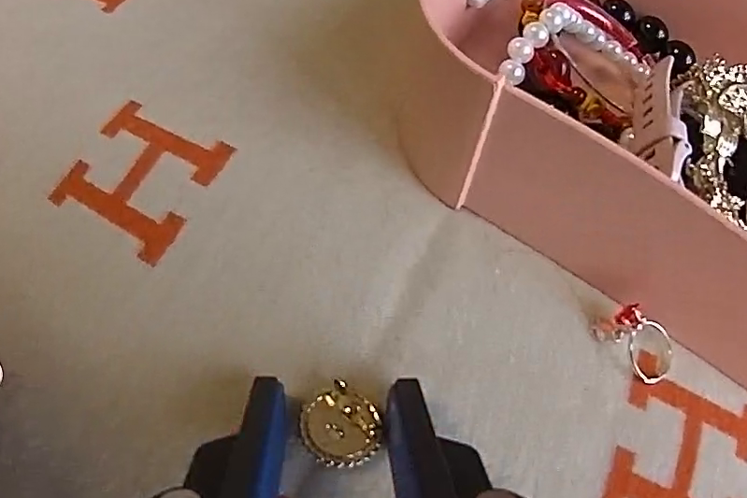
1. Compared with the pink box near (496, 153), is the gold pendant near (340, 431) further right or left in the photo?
left
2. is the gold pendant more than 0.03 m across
No
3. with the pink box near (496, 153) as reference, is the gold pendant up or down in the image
down
